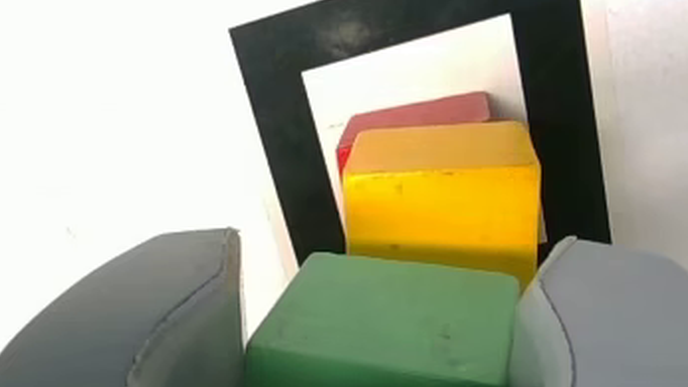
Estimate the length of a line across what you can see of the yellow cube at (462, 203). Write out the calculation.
True span ≈ 4.0 cm
Endpoints: (345, 203), (540, 203)
Span in pixels = 540 − 345 = 195 px
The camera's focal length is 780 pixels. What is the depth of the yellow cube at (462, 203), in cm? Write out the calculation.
Depth = focal length × true span / span in pixels = 780 × 4.0 / 195 = 16.0 cm
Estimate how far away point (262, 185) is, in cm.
25.5
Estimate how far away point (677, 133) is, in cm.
22.0
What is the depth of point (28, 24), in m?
0.25
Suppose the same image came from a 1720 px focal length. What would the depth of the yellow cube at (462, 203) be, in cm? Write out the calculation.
Depth = focal length × true span / span in pixels = 1720 × 4.0 / 195 = 35.3 cm
